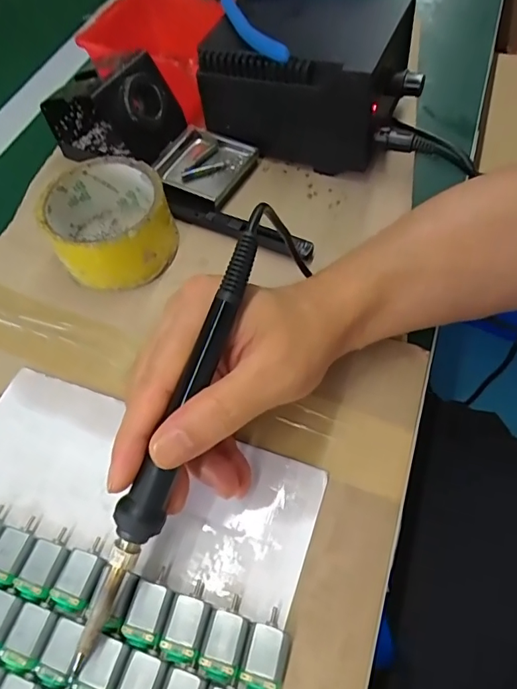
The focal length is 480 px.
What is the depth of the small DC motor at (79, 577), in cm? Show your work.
Edges: (92, 552), (61, 611)
Physical size: about 3.4 cm
Size in the image = sqrt((92 - 61)^2 + (611 - 552)^2) = 67 px
Distance = focal length * physical size / size in the image = 480 * 3.4 / 67 = 24.4 cm
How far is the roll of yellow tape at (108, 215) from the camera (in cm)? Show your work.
Edges: (40, 222), (175, 222)
Physical size: about 9.6 cm
Size in the image = 175 - 40 = 135 px
Distance = focal length * physical size / size in the image = 480 * 9.6 / 135 = 34.1 cm
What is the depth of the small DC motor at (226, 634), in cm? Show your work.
Edges: (237, 594), (214, 681)
Physical size: about 4.3 cm
Size in the image = sqrt((237 - 214)^2 + (681 - 594)^2) = 90 px
Distance = focal length * physical size / size in the image = 480 * 4.3 / 90 = 22.9 cm
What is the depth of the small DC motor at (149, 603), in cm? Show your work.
Edges: (163, 566), (135, 647)
Physical size: about 4.2 cm
Size in the image = sqrt((163 - 135)^2 + (647 - 566)^2) = 86 px
Distance = focal length * physical size / size in the image = 480 * 4.2 / 86 = 23.4 cm
